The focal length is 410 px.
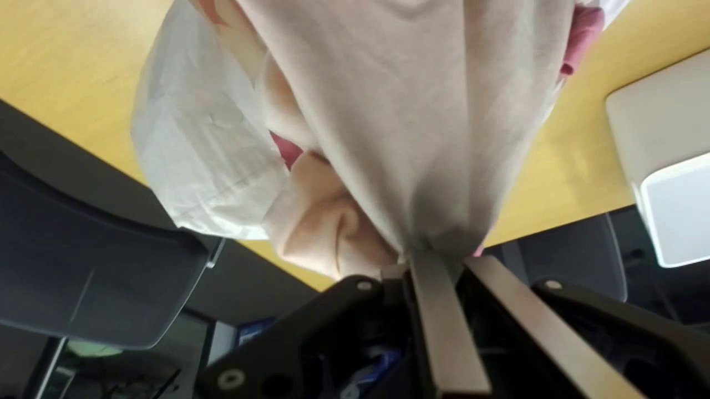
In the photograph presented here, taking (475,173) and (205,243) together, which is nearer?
(475,173)

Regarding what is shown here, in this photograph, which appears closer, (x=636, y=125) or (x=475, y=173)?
(x=475, y=173)

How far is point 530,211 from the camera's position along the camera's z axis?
0.826 m

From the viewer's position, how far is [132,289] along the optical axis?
90.3cm

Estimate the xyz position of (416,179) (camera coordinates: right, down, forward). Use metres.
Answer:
(0.020, -0.008, 0.140)

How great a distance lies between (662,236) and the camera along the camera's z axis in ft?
2.159

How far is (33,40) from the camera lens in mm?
520

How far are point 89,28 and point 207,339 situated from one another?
3135 millimetres

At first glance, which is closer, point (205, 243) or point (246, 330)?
point (205, 243)

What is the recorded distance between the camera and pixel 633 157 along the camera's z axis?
1.717 ft

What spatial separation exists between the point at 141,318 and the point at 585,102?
960 mm

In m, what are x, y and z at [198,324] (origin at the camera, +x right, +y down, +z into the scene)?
(-1.174, 0.911, 3.014)

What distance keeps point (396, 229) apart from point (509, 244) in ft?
2.886

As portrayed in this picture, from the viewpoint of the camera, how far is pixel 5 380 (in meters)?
2.492

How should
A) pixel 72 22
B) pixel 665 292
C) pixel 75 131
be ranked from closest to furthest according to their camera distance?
pixel 72 22 < pixel 75 131 < pixel 665 292

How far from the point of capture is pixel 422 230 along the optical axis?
145 millimetres

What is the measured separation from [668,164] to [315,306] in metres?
0.525

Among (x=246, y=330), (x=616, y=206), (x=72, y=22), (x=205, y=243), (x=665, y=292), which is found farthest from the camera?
(x=246, y=330)

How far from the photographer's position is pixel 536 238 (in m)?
0.924

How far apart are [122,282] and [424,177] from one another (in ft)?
3.115

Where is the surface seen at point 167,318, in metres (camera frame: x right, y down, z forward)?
(-0.431, 0.267, 0.925)

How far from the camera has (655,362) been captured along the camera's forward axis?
0.087 metres

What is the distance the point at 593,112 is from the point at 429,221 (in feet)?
1.980
